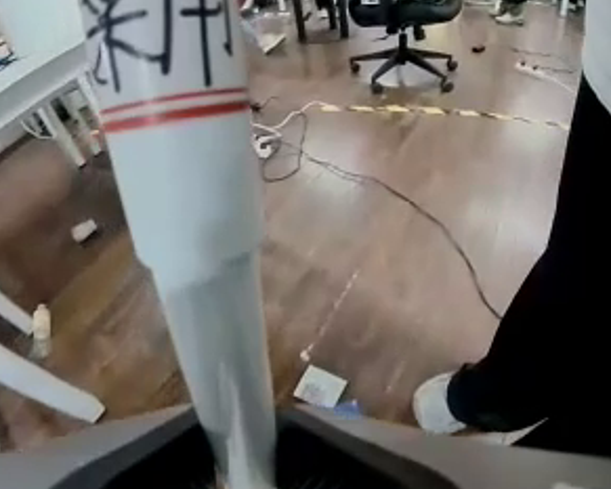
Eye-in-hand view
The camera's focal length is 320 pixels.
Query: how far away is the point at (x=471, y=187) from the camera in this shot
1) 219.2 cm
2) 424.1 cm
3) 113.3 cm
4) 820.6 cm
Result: 3
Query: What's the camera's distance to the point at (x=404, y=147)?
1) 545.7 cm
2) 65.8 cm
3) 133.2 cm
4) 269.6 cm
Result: 3
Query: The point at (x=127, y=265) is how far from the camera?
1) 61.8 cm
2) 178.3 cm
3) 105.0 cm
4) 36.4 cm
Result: 3
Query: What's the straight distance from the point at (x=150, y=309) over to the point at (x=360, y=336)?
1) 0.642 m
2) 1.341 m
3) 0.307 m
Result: 1
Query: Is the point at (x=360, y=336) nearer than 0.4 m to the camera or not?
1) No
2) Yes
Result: 1
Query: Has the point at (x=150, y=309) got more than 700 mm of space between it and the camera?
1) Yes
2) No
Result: 1
